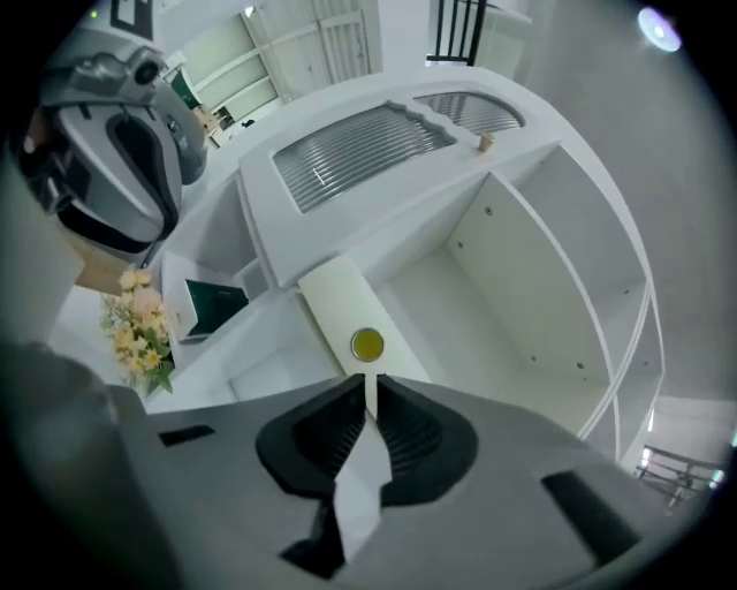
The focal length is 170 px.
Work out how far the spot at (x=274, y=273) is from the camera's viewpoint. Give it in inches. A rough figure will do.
The camera is separated from the spot at (x=274, y=273) by 7 in.
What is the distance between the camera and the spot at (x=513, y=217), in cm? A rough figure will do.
The depth of the spot at (x=513, y=217) is 20 cm.
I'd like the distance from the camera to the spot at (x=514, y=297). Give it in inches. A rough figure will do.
In this image, the depth of the spot at (x=514, y=297) is roughly 11 in.
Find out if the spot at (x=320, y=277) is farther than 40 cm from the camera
no
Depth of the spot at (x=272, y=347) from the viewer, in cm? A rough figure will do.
The camera is separated from the spot at (x=272, y=347) by 36 cm.
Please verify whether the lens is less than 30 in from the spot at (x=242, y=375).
yes
